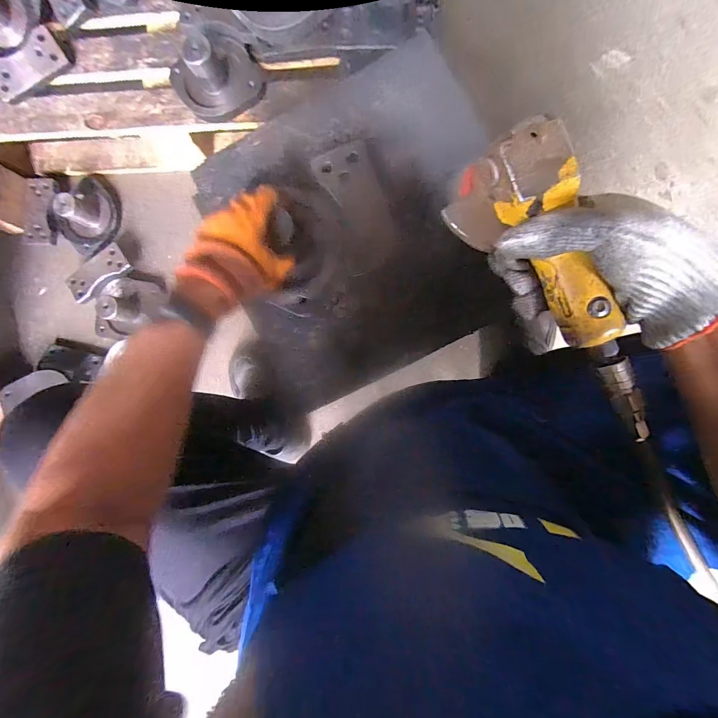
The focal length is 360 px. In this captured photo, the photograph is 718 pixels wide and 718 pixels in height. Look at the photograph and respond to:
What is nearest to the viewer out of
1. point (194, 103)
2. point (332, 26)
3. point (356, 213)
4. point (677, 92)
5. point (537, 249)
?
point (537, 249)

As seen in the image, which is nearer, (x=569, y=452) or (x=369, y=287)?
(x=569, y=452)

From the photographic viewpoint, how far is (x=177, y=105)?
66.8 cm

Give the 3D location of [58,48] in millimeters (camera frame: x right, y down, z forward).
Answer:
(-550, -568, 654)

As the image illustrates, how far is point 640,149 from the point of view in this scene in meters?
0.712

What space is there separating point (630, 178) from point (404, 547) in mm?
827

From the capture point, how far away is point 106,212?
80.3 cm

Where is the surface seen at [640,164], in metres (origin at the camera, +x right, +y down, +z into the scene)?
(0.560, -0.388, 0.713)

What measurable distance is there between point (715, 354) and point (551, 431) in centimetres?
15.5

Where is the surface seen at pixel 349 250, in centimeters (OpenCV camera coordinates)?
(-1.1, -12.9, 42.5)

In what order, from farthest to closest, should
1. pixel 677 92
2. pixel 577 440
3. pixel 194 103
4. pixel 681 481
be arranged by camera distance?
1. pixel 677 92
2. pixel 194 103
3. pixel 577 440
4. pixel 681 481

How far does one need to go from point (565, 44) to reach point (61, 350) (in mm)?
1312

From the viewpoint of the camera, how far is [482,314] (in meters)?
0.406

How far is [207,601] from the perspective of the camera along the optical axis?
336mm

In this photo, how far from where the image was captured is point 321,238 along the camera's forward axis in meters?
0.422

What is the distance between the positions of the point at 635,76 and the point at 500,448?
2.783 ft

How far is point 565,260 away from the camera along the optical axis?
0.251 meters

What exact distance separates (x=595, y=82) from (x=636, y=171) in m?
0.203

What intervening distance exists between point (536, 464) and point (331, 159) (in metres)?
0.398

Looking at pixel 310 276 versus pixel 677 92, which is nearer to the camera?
pixel 310 276

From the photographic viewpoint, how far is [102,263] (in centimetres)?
77.0

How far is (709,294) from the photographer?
0.212m

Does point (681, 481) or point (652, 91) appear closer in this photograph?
point (681, 481)
